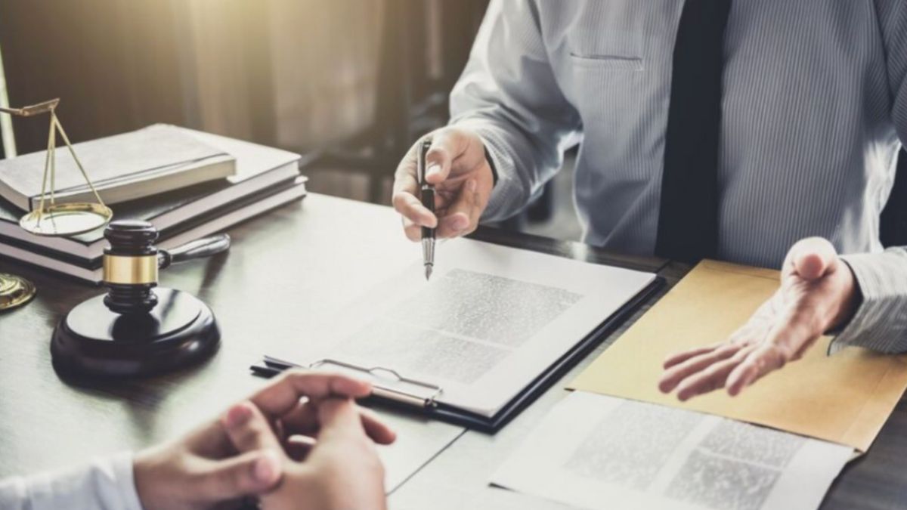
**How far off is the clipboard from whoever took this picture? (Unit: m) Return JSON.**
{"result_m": 1.42}

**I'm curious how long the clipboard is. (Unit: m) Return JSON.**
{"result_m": 0.36}

